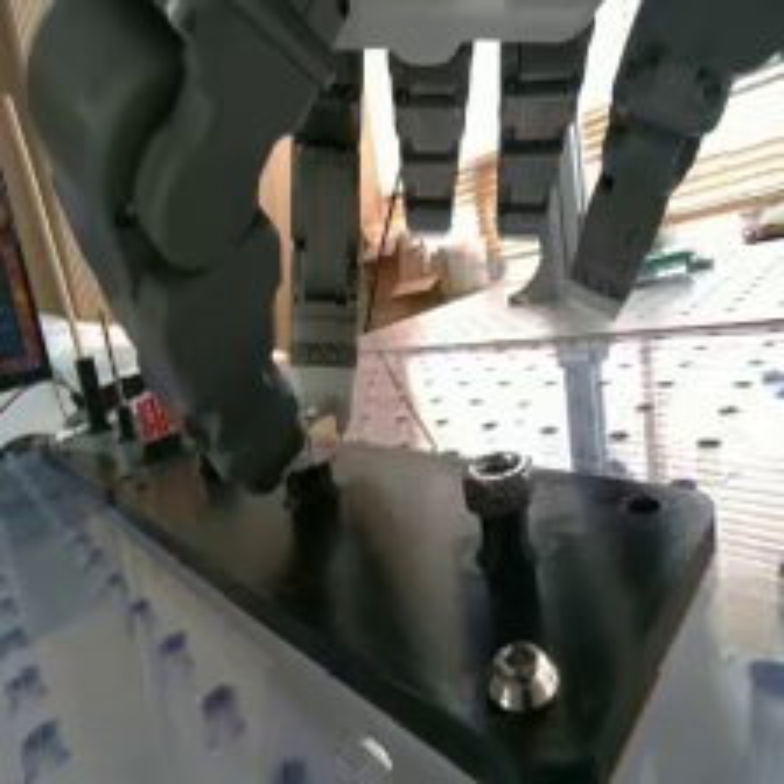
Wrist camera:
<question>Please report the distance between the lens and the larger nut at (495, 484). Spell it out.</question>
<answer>Nine centimetres.</answer>
